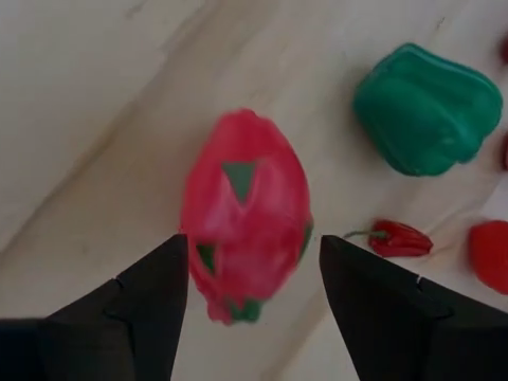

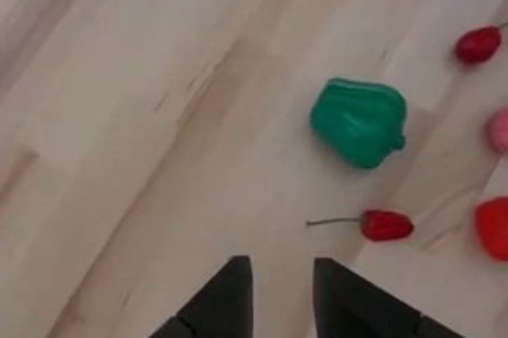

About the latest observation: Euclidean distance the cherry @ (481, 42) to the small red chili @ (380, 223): 12.9 centimetres
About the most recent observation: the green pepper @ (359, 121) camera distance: 26.0 centimetres
